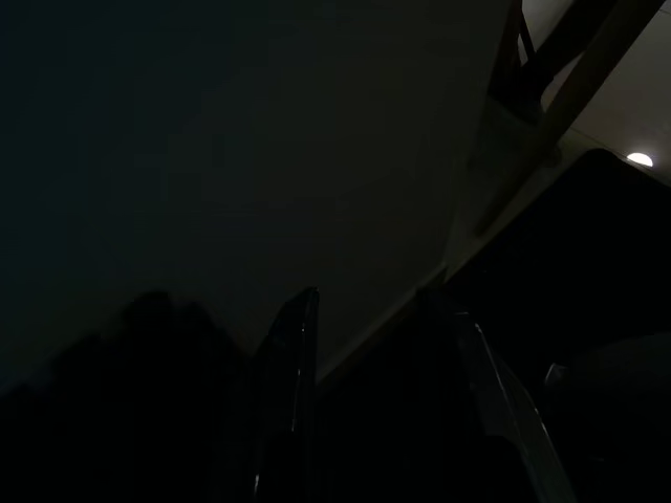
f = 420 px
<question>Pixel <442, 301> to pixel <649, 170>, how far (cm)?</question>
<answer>120.0 cm</answer>
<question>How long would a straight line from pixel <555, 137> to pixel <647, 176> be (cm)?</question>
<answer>44.8 cm</answer>
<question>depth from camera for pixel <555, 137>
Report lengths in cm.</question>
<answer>68.4 cm</answer>
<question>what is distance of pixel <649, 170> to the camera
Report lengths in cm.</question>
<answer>100.9 cm</answer>
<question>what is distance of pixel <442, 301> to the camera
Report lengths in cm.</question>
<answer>9.3 cm</answer>
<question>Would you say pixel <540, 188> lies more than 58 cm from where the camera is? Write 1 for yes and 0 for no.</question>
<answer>1</answer>
